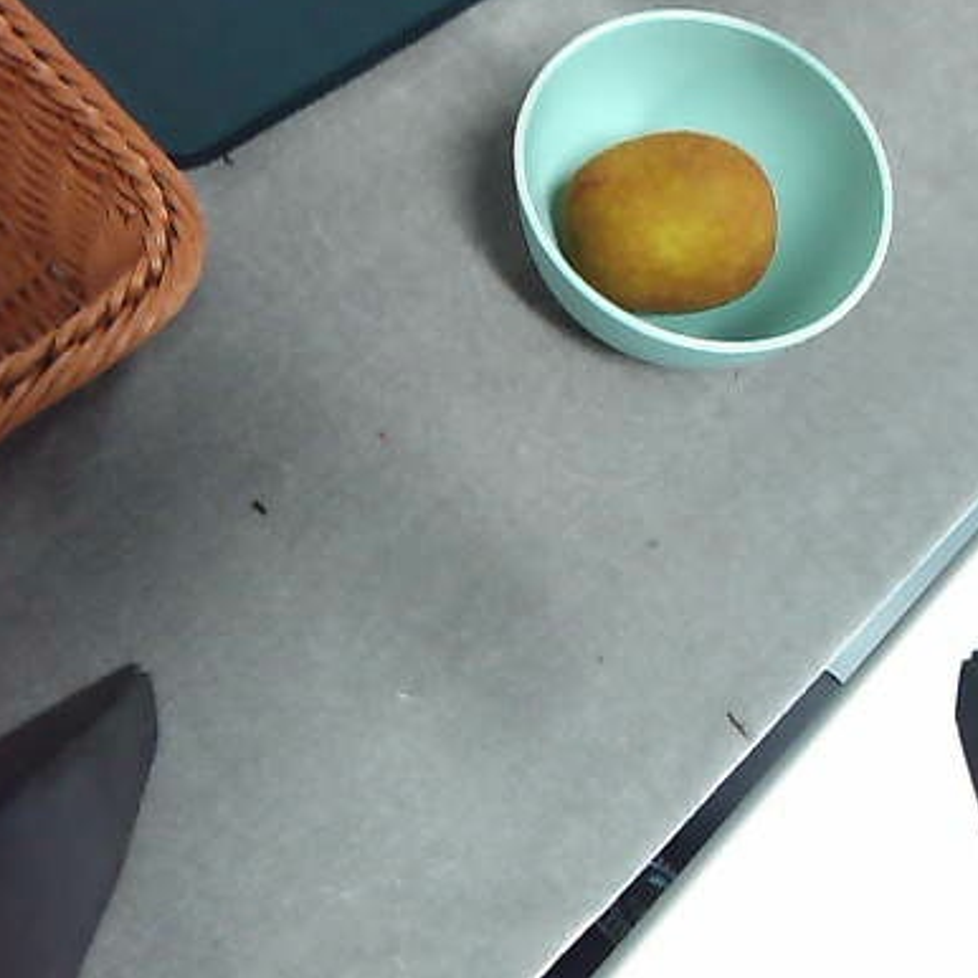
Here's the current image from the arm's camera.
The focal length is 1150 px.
If this picture were projected onto a screen, which side would the teal bowl at <647, 72> be on for the audience in front: right or left?
right

Would you need to add to the teal bowl at <647, 72>'s x-coordinate to reach the centre's x?
no

